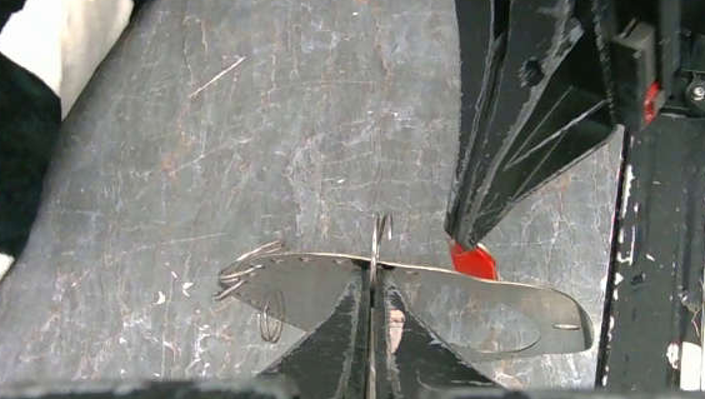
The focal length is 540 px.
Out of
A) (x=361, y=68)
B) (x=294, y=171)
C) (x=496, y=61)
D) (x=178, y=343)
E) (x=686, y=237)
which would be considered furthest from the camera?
(x=361, y=68)

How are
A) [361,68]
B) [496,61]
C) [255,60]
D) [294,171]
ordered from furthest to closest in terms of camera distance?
[255,60] → [361,68] → [294,171] → [496,61]

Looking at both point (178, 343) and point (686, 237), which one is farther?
point (178, 343)

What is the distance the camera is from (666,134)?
0.419 metres

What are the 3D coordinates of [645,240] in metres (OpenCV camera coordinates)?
(0.218, 0.031, 0.389)

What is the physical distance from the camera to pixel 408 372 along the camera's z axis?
81mm

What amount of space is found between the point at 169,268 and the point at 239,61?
22.2 centimetres

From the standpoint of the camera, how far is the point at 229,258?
467 mm

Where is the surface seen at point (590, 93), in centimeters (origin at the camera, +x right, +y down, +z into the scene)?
(9.1, -4.1, 20.3)

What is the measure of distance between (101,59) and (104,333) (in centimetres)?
29.2

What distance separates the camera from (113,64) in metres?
0.602

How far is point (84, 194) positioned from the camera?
0.534 m

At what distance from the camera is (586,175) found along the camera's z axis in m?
0.422

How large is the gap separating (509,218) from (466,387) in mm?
367

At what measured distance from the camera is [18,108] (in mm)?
473

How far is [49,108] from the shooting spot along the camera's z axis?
1.641 ft

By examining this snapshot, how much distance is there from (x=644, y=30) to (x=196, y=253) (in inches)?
15.53

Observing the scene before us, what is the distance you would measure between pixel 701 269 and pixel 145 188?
473 millimetres

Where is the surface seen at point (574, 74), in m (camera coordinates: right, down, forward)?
(0.084, -0.047, 0.201)

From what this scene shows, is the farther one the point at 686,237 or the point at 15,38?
the point at 15,38

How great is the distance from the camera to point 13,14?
46.1 centimetres

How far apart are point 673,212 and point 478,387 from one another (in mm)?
391

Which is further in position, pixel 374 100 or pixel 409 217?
pixel 374 100
